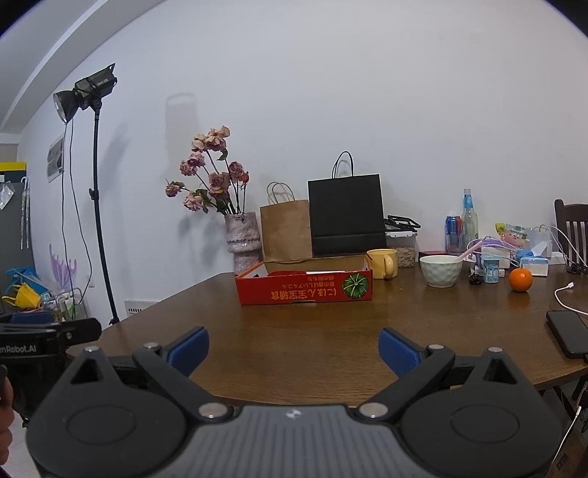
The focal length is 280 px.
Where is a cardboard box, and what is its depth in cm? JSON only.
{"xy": [319, 279], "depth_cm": 62.8}
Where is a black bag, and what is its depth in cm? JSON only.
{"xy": [346, 211], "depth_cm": 91.3}
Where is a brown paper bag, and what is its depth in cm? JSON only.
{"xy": [284, 221], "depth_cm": 102.9}
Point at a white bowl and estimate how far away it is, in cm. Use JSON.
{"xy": [441, 271], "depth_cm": 60.7}
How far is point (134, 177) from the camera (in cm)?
126.1
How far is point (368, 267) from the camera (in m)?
0.701
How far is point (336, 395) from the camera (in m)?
0.296
